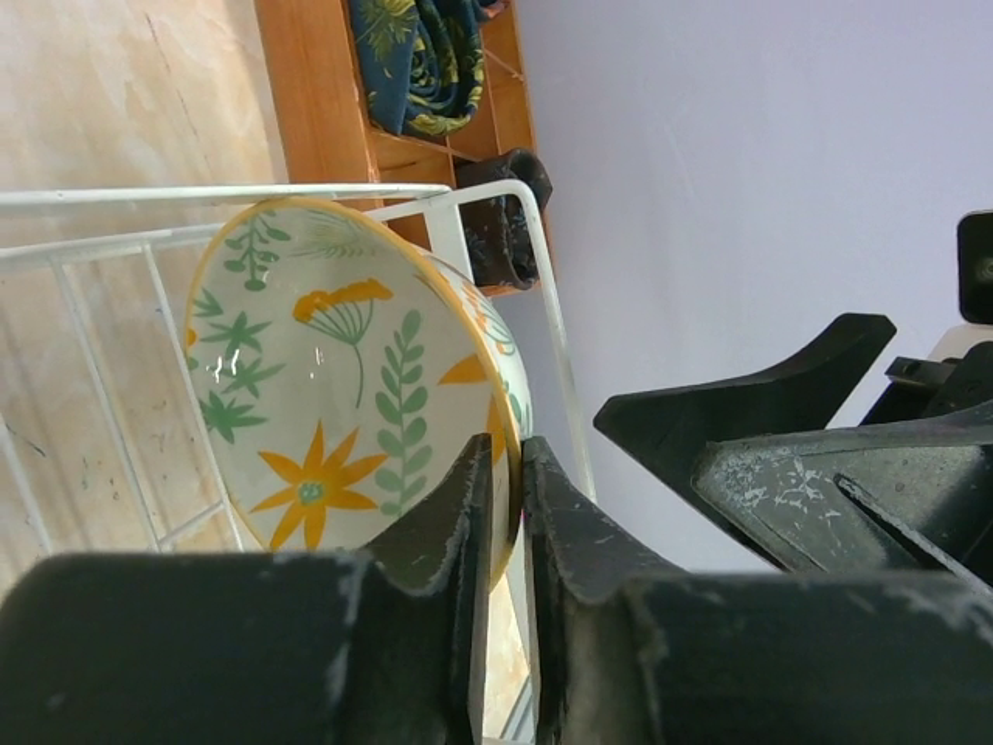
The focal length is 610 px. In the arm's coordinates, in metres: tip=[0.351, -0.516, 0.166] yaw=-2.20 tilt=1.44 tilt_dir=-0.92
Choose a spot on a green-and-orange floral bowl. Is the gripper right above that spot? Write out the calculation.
Green-and-orange floral bowl: pixel (349, 360)
Where the gripper would land: (233, 483)
Gap right in the picture ≈ -0.001 m
Gap up in the picture ≈ 0.033 m
Picture right, in the arm's axes = (cos(yaw), sin(yaw)) = (cos(-2.20), sin(-2.20)) = (-0.589, -0.808)
Picture up, in the arm's axes = (-sin(yaw), cos(yaw)) = (0.808, -0.589)
Move = gap right × picture right + gap up × picture up = -0.001 × (-0.589, -0.808) + 0.033 × (0.808, -0.589) = (0.027, -0.019) m
Target = tip + move = (0.351, -0.516) + (0.027, -0.019) = (0.378, -0.535) m
Length of the move = √(0.027² + (-0.019)²) = 0.033 m
Lined up (within 0.02 m)? 0.033 ≥ 0.02, so no
